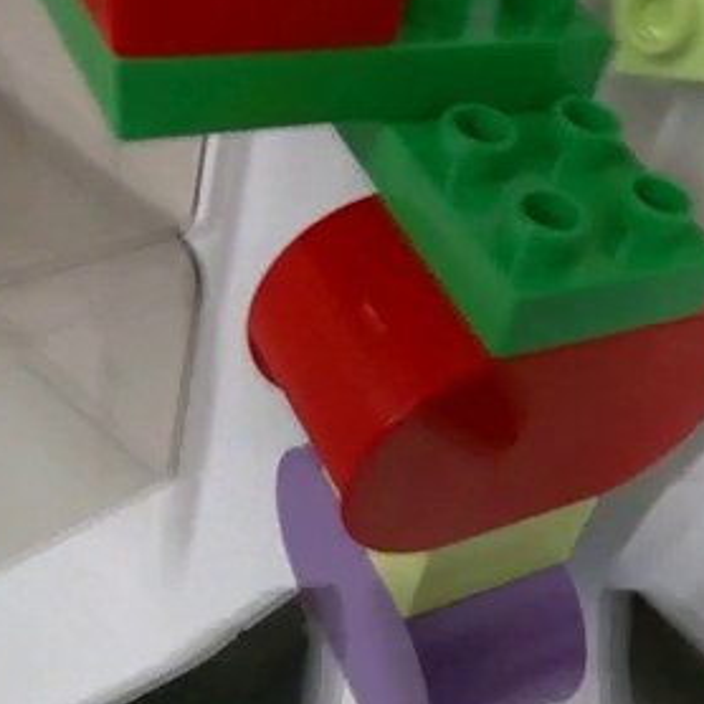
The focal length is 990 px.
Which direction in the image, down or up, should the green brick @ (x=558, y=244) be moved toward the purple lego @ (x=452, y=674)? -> down
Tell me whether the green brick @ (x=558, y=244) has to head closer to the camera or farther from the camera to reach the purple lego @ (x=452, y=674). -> farther
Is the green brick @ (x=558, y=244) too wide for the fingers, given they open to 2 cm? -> yes
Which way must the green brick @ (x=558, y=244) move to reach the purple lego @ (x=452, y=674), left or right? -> left
